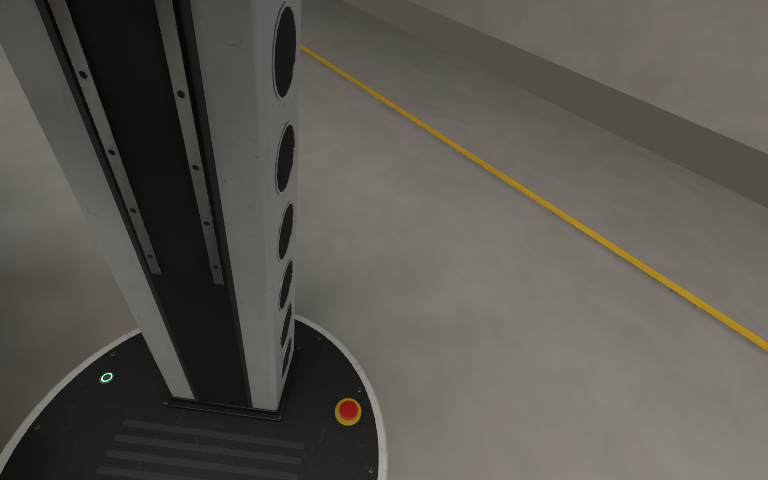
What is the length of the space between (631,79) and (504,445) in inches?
154.21

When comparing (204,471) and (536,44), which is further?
(536,44)

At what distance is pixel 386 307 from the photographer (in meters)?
1.18

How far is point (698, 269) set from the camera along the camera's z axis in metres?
1.65

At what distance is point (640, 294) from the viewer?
1452mm

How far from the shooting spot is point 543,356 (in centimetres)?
115.1

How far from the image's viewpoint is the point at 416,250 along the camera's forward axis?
1.40 m

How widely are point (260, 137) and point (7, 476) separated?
64.0 centimetres

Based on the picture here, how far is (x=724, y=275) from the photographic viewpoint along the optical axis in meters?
1.65

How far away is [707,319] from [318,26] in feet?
11.55

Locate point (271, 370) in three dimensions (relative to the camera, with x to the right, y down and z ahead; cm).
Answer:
(-16.1, 18.7, 52.4)

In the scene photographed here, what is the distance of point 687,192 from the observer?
221.3 cm

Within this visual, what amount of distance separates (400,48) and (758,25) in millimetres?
2785

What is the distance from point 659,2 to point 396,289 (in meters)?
3.79

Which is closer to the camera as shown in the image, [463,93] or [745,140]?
[463,93]

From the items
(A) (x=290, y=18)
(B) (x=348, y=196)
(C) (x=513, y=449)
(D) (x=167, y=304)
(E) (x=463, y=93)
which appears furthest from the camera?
(E) (x=463, y=93)

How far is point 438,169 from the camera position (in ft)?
6.15

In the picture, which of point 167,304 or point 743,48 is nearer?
point 167,304

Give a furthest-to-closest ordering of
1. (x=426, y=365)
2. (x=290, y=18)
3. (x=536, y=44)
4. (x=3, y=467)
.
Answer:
(x=536, y=44) → (x=426, y=365) → (x=3, y=467) → (x=290, y=18)

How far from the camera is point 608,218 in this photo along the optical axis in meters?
1.83

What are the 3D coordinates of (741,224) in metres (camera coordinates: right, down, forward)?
(1.994, -0.086, 2.039)

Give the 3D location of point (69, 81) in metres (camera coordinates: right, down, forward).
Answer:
(-0.219, -0.111, 0.255)

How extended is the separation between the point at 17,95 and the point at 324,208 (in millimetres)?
1544
